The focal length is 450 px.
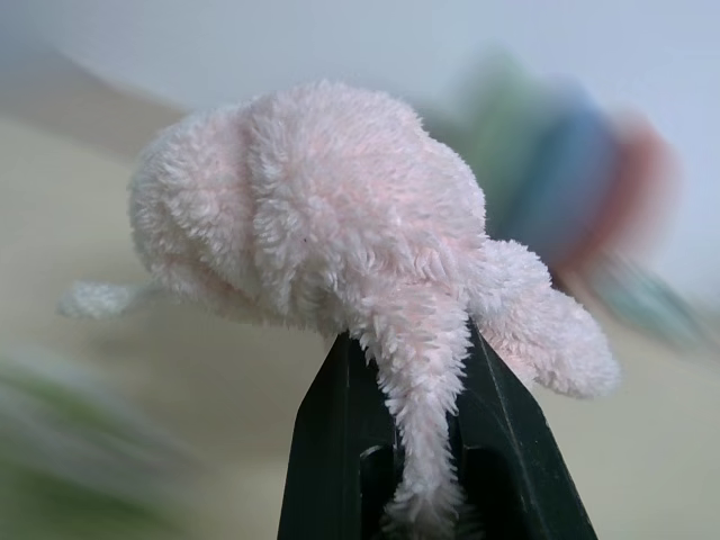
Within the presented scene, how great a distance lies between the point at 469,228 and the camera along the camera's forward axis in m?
0.094

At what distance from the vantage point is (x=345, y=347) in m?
0.071

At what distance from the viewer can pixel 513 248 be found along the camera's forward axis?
0.110 metres

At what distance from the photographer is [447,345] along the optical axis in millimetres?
68

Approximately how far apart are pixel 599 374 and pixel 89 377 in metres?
0.197

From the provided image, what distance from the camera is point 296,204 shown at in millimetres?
82

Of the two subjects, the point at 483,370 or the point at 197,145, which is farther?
the point at 197,145

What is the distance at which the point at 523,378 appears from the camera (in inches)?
4.14

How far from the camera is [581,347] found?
0.113m

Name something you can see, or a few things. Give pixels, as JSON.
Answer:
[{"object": "plates", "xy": [563, 169]}]

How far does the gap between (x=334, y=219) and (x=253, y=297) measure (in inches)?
1.07

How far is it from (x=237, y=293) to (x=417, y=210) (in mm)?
44

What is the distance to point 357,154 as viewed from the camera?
0.085 metres

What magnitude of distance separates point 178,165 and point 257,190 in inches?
0.76

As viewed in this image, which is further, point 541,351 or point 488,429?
point 541,351

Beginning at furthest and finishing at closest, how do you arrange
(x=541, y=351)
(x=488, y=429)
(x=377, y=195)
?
(x=541, y=351) → (x=377, y=195) → (x=488, y=429)

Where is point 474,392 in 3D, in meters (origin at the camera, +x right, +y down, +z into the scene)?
(0.017, 0.018, 0.065)

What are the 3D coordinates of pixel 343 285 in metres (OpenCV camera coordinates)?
(-0.003, 0.002, 0.079)
